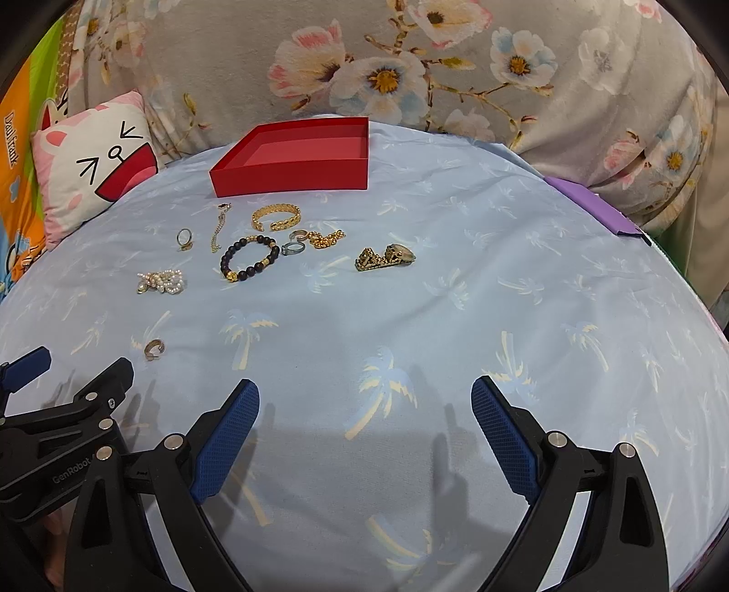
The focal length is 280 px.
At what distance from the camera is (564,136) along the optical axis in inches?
18.24

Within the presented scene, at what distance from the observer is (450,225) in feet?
1.00

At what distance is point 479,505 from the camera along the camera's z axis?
104 millimetres

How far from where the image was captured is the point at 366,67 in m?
0.44

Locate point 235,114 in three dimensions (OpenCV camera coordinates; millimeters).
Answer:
(-318, -466, 514)

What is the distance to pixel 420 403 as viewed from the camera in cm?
14.8

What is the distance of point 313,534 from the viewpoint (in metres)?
0.09

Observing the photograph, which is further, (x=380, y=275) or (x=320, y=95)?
(x=320, y=95)

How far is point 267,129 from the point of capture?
49.6cm

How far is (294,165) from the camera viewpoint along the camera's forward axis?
1.134ft

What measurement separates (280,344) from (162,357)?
9.2 centimetres

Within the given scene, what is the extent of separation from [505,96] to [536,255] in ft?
1.55

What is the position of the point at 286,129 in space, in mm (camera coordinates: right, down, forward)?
(-172, -378, 502)

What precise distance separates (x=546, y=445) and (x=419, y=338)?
12.2 cm

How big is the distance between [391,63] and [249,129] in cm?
37.4

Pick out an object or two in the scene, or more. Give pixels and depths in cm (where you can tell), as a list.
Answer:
- empty red box (296, 157)
- gold hoop earring (154, 349)
- dark bead bracelet (250, 258)
- gold watch (385, 258): 24.3 cm

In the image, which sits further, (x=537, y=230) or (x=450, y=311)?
(x=537, y=230)

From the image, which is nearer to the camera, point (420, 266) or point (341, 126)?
point (420, 266)
